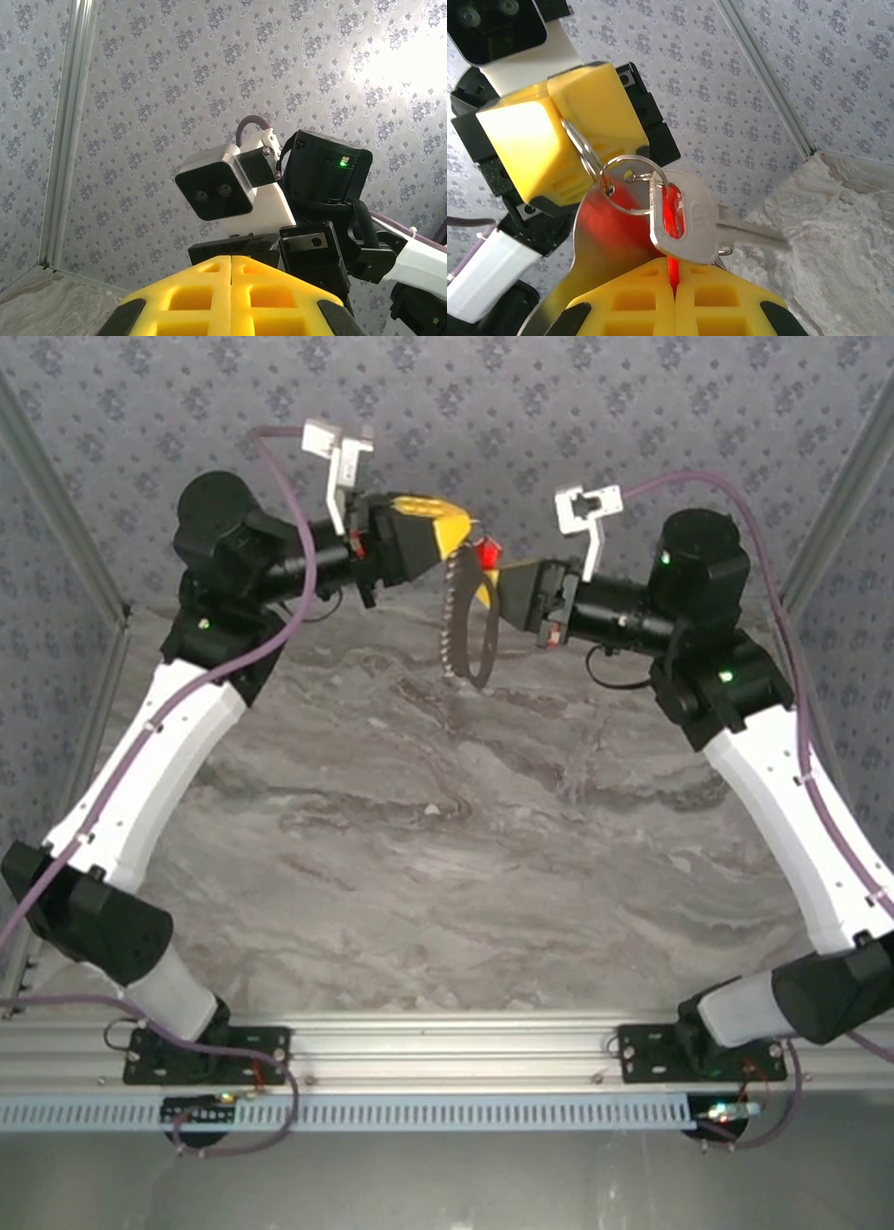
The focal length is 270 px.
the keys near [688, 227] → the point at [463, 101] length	21.5 cm
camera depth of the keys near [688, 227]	7.1 cm
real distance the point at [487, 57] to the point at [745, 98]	73.8 cm
